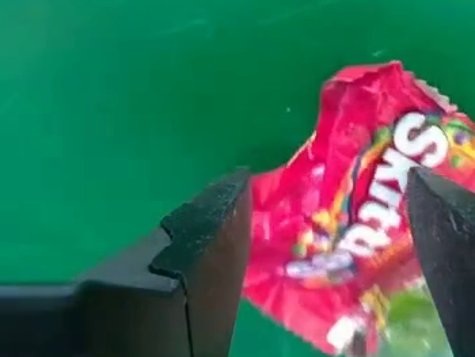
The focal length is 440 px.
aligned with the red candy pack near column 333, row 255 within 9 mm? no
